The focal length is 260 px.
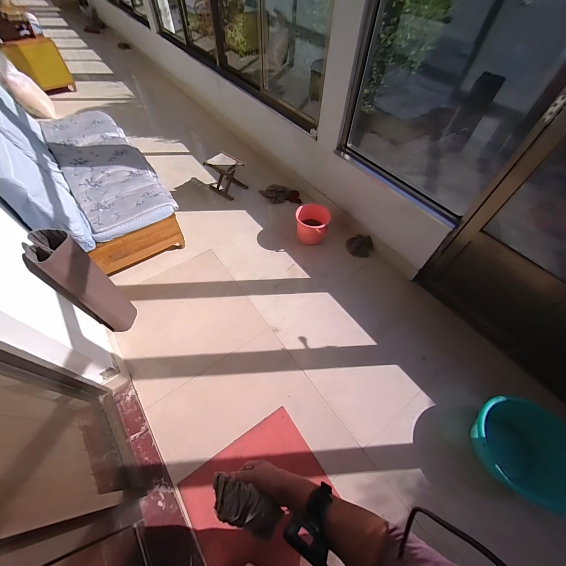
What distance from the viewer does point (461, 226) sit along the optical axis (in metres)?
1.317

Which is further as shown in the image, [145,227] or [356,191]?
[356,191]

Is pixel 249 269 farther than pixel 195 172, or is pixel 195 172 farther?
pixel 195 172

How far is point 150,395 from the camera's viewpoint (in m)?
1.329

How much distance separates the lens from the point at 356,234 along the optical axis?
188.3 cm

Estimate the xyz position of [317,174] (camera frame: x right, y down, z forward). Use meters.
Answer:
(0.273, -0.865, 2.048)

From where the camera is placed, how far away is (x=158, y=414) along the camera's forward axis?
1272 mm

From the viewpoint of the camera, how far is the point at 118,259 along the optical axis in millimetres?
1603

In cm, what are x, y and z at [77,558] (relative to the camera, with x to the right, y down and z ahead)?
(-73.6, 98.5, 91.6)

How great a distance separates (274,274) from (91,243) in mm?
1088

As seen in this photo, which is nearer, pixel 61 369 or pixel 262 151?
pixel 61 369

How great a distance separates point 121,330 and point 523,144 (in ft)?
6.873

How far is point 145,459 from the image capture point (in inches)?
45.74

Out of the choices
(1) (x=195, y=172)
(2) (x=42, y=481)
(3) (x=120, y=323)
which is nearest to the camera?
(2) (x=42, y=481)

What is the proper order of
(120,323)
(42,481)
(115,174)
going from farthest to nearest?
(115,174) → (120,323) → (42,481)

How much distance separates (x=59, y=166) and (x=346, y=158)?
193.9cm

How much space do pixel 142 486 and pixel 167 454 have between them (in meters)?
0.141

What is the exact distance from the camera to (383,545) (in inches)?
14.18

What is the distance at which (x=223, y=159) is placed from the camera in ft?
6.740

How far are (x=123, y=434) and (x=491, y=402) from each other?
1.736 metres

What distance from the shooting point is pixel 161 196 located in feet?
5.366

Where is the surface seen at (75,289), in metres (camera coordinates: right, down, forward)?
(-0.924, 0.028, 1.141)

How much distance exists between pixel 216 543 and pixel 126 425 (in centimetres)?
64.5
